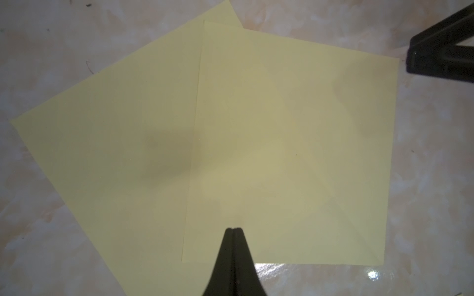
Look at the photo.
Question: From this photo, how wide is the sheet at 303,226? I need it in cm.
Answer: About 19.5 cm.

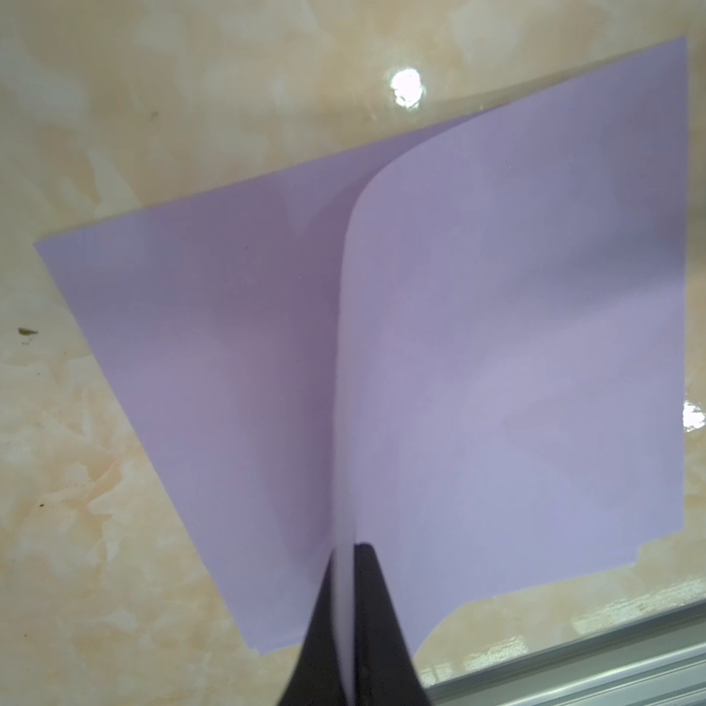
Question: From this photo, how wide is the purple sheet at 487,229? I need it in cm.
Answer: About 21.4 cm.

